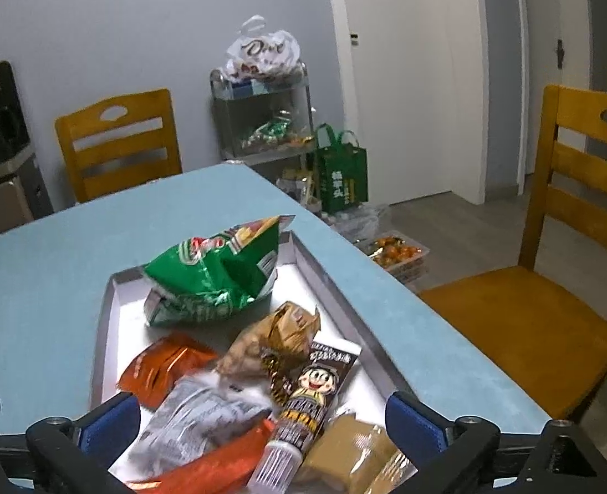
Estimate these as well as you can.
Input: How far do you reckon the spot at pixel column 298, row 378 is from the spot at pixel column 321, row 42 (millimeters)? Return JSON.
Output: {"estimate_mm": 1781}
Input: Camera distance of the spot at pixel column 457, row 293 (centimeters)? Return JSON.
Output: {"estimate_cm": 92.2}
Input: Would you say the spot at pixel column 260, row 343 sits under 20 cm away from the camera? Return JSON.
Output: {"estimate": false}
